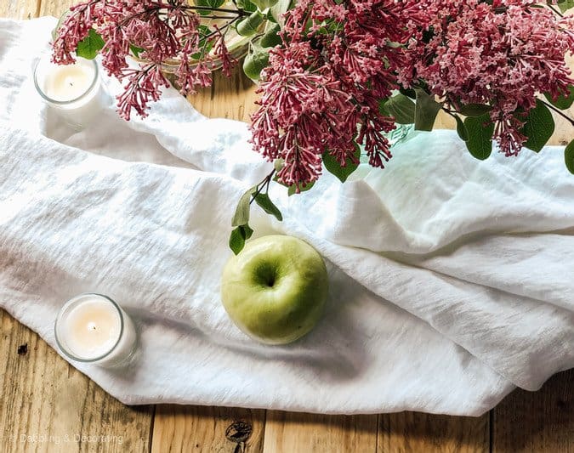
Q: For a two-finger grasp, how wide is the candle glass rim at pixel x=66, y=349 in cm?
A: 5.2 cm
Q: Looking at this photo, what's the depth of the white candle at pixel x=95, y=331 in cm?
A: 84.3 cm
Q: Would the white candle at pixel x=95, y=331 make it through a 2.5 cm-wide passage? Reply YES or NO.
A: NO
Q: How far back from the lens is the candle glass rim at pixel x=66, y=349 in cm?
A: 83.8 cm
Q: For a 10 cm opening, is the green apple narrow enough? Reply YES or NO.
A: YES
